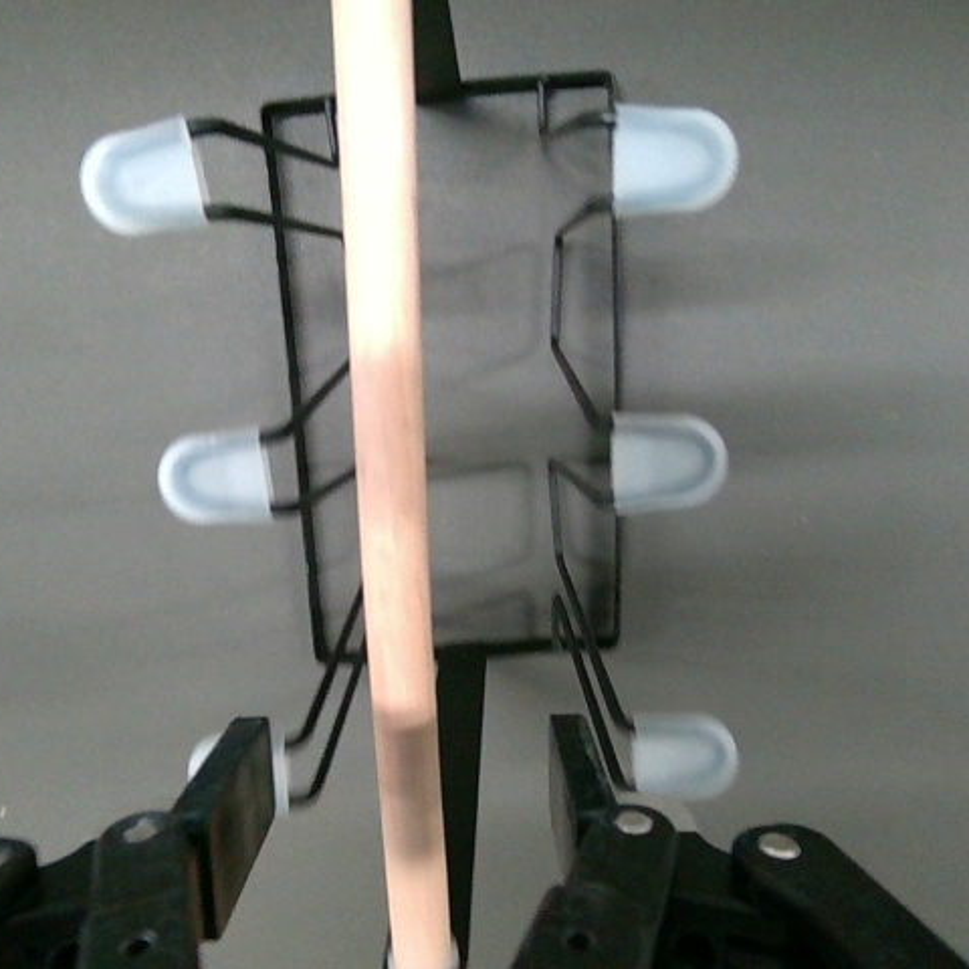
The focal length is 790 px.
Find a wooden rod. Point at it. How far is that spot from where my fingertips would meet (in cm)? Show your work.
Where the fingertips would meet: pixel (411, 789), depth ≈ 16.4 cm
Wooden rod: pixel (402, 727), depth ≈ 14.8 cm
Ahead = object depth − fingertip depth = 14.8 − 16.4 = -1.6 cm
Right of the fingertips ≈ -0.1 cm
Down from the fingertips ≈ -1.8 cm
Distance = √(ahead² + right² + down²) = √((-1.6)² + (-0.1)² + (-1.8)²) = 2.4 cm
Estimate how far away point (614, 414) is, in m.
0.32
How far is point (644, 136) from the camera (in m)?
0.15
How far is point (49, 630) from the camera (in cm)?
35.5
